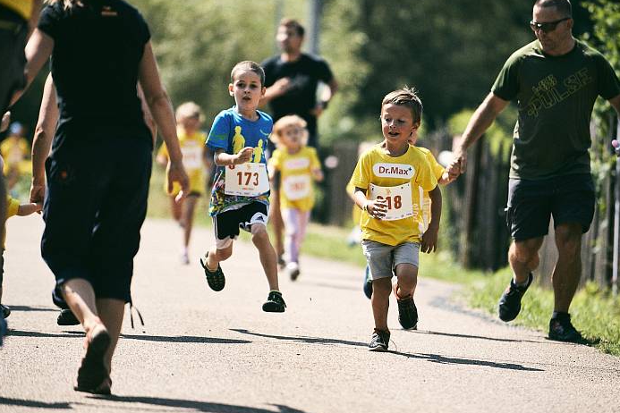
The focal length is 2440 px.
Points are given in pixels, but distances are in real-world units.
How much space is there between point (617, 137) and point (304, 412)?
1135 centimetres

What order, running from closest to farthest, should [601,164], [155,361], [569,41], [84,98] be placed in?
1. [84,98]
2. [155,361]
3. [569,41]
4. [601,164]

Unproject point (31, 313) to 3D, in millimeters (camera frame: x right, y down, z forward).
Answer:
(-1879, 722, 16482)

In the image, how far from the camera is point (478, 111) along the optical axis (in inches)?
667

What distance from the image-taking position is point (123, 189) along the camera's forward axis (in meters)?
11.0

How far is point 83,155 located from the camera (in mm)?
10740

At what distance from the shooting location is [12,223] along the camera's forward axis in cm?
3872

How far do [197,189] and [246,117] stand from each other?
1086 centimetres

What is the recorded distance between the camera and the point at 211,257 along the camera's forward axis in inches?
665

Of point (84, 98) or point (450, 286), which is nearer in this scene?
point (84, 98)

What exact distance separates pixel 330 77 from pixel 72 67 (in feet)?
48.5

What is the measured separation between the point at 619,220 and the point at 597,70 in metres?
5.36

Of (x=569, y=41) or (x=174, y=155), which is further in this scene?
(x=569, y=41)

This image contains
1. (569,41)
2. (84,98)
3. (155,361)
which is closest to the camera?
(84,98)

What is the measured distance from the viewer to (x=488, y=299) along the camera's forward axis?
20822 millimetres

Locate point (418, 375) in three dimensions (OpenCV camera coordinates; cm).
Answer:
(56, 88, 1266)

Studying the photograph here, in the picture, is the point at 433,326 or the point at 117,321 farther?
the point at 433,326

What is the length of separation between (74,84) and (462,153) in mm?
5689

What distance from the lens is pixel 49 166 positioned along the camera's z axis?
431 inches

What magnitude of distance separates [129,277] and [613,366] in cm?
397

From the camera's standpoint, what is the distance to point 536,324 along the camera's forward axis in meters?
18.2

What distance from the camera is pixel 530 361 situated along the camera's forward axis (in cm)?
1419

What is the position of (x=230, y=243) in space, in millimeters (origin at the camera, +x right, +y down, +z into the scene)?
(-550, 256, 16848)
